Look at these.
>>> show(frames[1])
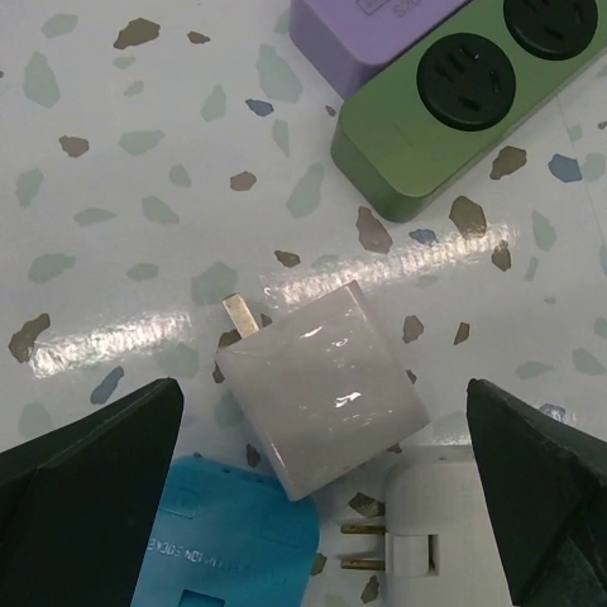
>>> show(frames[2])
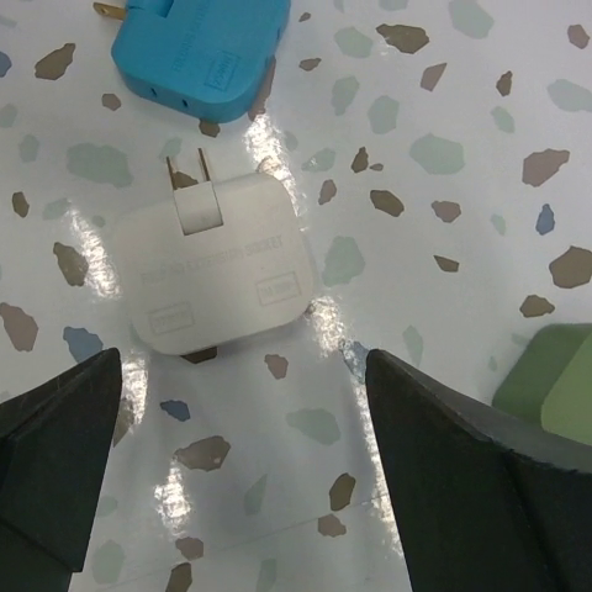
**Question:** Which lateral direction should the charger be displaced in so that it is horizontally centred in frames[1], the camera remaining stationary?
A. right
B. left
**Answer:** B

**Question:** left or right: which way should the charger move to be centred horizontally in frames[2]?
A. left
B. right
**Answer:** B

